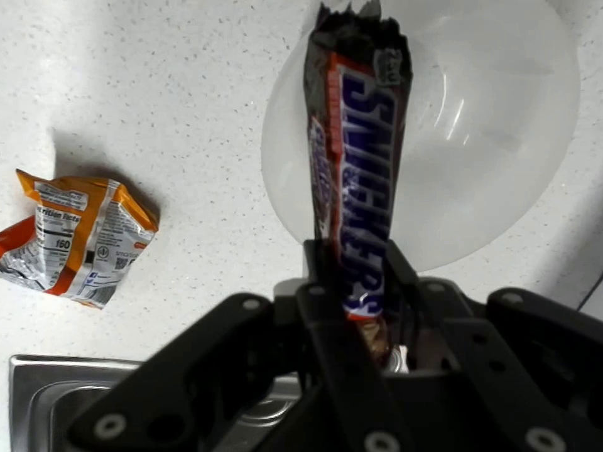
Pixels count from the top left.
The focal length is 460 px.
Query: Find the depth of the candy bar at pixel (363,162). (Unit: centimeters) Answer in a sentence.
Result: The candy bar at pixel (363,162) is at a depth of 14.1 centimeters.
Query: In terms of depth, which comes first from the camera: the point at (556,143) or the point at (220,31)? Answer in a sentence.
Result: Between the point at (556,143) and the point at (220,31), the one closer to the camera is the point at (220,31).
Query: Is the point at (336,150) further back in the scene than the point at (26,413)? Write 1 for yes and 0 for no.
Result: 0
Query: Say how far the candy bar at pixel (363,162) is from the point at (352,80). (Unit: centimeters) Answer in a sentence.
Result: The direct distance between the candy bar at pixel (363,162) and the point at (352,80) works out to 2.4 centimeters.
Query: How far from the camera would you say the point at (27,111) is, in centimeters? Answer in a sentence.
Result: The estimated depth of the point at (27,111) from the camera is 31.0 centimeters.
